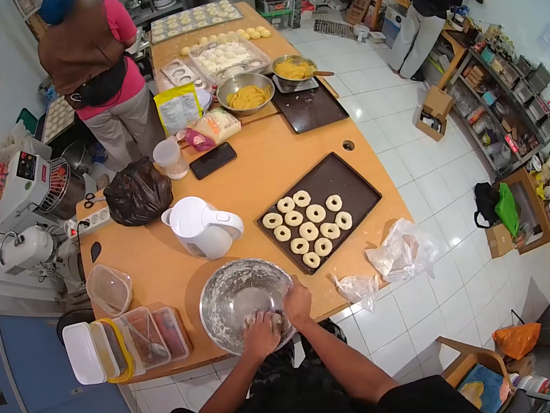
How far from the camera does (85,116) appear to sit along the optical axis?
871mm

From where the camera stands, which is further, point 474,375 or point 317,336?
point 474,375

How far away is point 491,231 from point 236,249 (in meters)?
1.97

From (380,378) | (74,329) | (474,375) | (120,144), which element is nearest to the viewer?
(380,378)

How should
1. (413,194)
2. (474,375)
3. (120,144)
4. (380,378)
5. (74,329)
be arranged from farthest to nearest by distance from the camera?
(413,194) > (120,144) > (474,375) > (74,329) > (380,378)

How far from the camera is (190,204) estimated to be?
57.8cm

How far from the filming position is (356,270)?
0.73 metres

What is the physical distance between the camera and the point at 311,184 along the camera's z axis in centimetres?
82.7

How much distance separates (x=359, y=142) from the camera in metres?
0.89

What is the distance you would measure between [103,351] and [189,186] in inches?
23.27

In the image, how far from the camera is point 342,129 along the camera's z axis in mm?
916

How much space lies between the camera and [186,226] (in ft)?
1.86

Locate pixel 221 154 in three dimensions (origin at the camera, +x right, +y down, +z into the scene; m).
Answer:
(-0.187, -0.186, 0.855)

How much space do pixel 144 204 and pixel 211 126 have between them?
348 millimetres

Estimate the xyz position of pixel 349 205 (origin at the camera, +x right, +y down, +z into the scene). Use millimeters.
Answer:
(246, -4, 794)

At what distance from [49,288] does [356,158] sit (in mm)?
2145

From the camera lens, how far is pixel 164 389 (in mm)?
1128

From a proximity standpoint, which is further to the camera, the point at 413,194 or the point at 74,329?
the point at 413,194

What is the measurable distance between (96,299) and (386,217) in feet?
3.38

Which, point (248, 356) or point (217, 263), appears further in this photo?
point (217, 263)

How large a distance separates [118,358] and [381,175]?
1015mm

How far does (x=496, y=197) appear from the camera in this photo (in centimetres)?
147.1

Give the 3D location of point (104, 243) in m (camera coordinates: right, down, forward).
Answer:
(-0.615, 0.126, 0.739)
